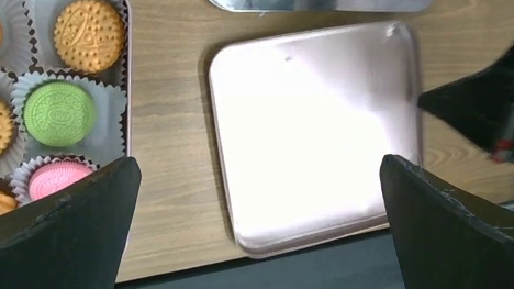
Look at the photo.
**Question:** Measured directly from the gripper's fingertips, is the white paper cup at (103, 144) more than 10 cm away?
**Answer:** Yes

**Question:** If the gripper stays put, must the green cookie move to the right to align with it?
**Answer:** Yes

